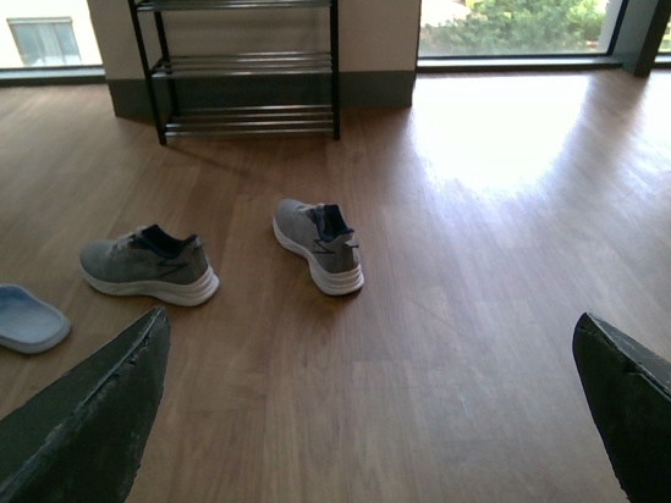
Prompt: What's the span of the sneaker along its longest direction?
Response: 19.9 cm

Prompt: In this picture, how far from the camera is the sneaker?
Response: 79.6 cm

